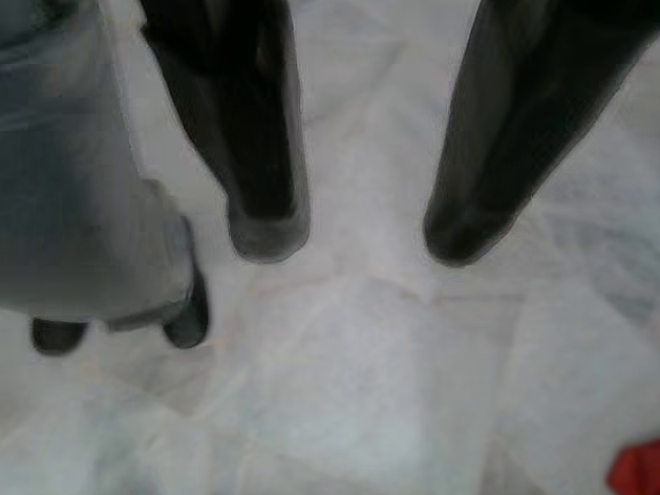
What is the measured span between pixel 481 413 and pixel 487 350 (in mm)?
92

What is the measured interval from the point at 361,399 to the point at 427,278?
0.205 meters

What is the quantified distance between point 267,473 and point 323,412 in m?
0.108

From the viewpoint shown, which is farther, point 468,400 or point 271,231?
point 468,400

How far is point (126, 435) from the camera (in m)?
0.539

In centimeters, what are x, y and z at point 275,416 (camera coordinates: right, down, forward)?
(-7.6, 23.5, 57.0)

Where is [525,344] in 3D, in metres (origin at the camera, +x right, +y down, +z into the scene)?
(0.300, 0.150, 0.633)

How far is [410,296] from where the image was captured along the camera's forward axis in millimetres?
630

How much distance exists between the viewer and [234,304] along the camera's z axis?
0.593m

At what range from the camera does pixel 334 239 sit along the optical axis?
2.084 ft

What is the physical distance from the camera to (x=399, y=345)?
61.3 cm

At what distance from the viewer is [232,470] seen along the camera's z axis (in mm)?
548

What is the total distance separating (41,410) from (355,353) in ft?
1.375

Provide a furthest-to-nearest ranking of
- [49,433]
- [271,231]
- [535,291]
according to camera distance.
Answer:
1. [535,291]
2. [49,433]
3. [271,231]

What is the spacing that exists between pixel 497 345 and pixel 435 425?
0.152 m

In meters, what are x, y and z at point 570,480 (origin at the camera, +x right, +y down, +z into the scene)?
(0.357, 0.347, 0.605)

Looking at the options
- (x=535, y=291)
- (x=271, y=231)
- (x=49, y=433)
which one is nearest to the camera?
(x=271, y=231)

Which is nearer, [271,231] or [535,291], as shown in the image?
[271,231]

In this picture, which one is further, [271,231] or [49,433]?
[49,433]

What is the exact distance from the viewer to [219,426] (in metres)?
0.557

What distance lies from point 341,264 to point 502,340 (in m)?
0.272

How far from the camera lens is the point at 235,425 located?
0.560 meters

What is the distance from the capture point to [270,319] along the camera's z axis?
1.957 ft
